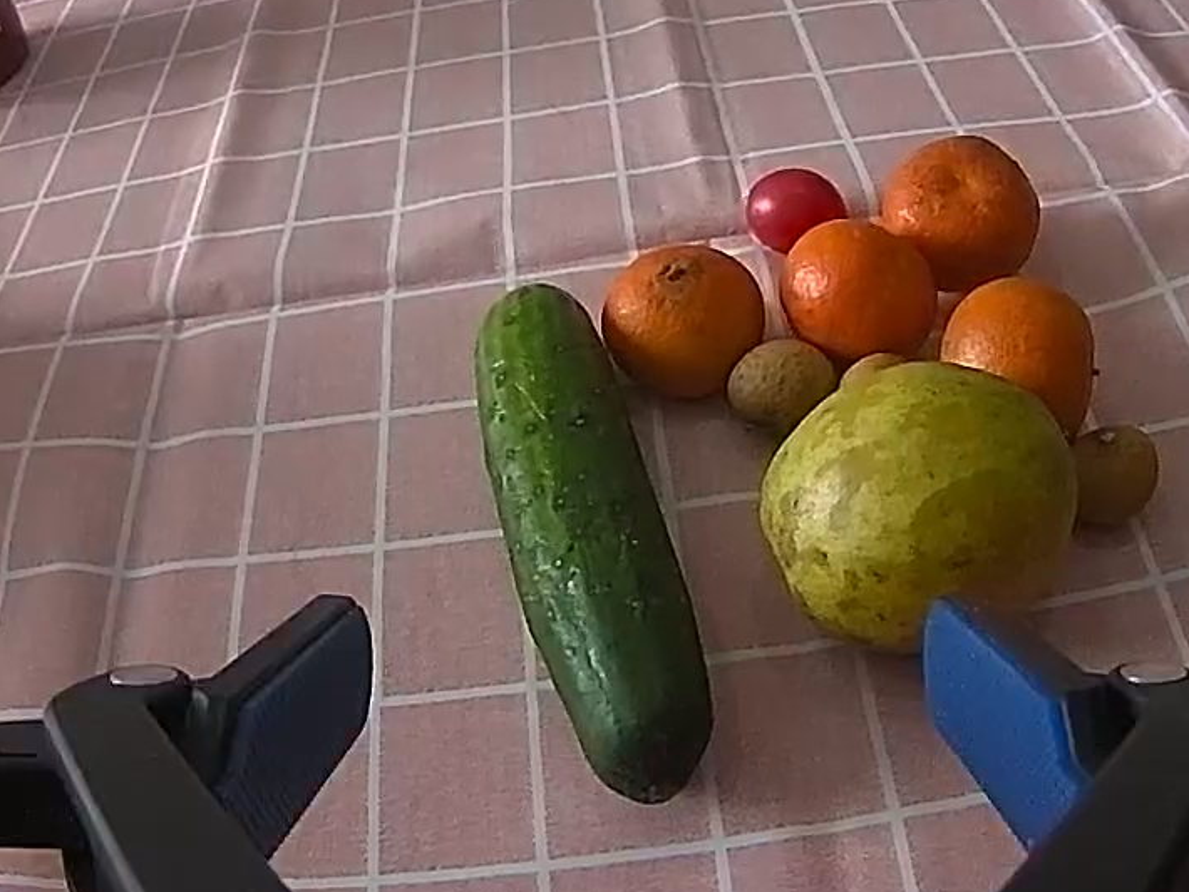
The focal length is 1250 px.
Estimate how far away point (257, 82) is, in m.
0.486
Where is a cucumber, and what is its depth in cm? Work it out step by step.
Pixel: (598, 573)
Endpoints: (513, 570), (664, 520)
Span in the image = √((664 − 513)² + (570 − 520)²) = 159 px
Real span ≈ 3.6 cm
Depth = focal length × real span ÷ span in the image = 1250 × 3.6 ÷ 159 = 28.3 cm
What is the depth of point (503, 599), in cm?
30.2
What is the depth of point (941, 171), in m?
0.342
